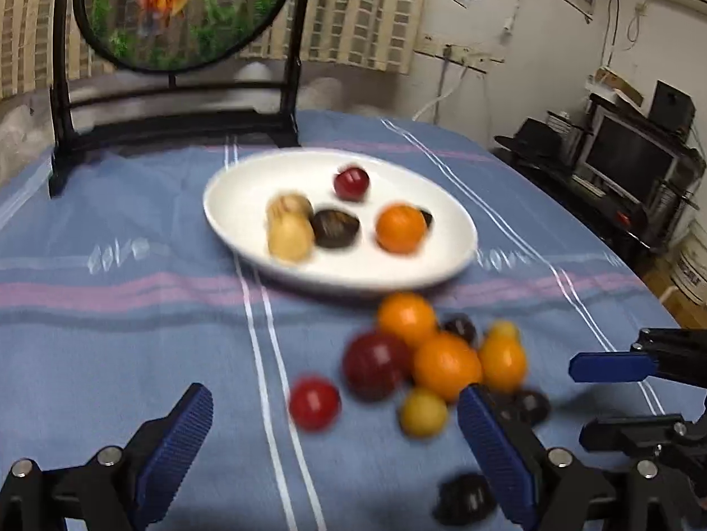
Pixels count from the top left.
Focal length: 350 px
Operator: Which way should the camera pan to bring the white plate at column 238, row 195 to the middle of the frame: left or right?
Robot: Left
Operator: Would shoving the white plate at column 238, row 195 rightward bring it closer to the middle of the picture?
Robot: Yes
